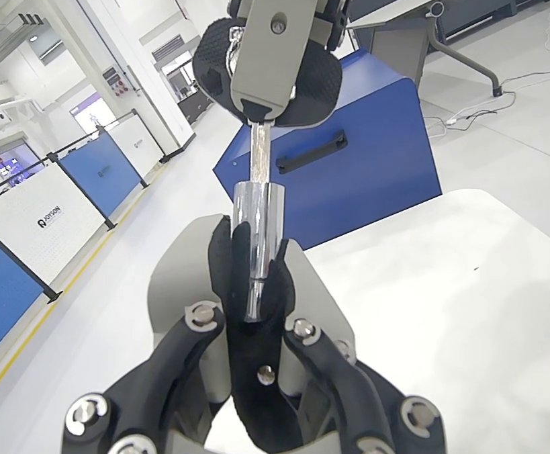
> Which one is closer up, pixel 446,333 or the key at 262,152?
The key at 262,152, I think.
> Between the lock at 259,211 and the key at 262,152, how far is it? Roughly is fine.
Looks like 24 millimeters.
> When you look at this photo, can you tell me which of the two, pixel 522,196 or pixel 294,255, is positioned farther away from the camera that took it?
Pixel 522,196 is more distant.
